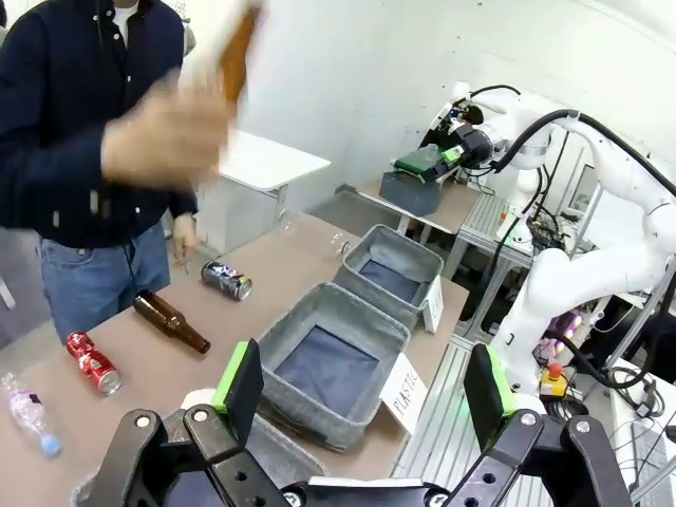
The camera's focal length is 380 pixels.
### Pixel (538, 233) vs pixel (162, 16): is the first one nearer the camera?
No.

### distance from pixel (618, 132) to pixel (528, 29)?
1.19 m.

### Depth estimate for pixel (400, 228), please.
2.16 m.

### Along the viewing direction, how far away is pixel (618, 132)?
2.57 m.

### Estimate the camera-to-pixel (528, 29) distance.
2.59 m.

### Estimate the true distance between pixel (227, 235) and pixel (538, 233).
2.00 m.

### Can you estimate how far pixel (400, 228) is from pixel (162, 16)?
1.76 m.

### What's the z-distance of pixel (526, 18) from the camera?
2.55 m.

